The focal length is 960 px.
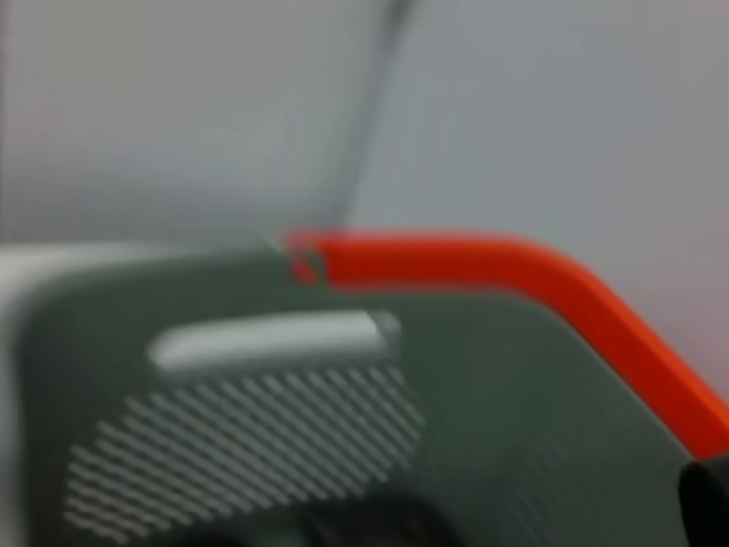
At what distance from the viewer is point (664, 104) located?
1.657 ft

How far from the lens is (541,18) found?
1.932 ft

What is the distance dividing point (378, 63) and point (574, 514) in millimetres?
370

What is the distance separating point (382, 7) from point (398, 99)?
74mm

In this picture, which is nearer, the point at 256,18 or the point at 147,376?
the point at 147,376

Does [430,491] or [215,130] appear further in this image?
[215,130]

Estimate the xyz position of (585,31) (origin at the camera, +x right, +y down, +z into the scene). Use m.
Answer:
(0.127, -0.138, 0.556)

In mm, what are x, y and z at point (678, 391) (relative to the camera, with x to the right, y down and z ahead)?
(127, 48, 391)

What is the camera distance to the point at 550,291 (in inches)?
17.36

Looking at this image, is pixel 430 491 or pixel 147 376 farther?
pixel 430 491

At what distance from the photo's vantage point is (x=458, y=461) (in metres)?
0.505

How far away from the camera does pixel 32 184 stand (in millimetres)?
673

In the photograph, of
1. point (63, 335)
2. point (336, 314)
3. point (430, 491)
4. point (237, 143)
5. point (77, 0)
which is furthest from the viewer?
point (237, 143)

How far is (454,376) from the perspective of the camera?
1.543ft

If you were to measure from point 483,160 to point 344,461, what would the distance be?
251 mm

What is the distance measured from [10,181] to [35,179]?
0.053ft

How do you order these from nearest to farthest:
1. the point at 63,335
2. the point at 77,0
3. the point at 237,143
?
1. the point at 63,335
2. the point at 77,0
3. the point at 237,143

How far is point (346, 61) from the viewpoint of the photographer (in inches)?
27.05

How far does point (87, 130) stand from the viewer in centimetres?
66.0

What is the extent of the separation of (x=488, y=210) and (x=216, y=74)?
206 mm

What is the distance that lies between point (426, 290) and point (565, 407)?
8.8cm

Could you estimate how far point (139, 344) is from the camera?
0.377 metres

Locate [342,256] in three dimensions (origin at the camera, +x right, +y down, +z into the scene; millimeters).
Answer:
(-9, -7, 397)
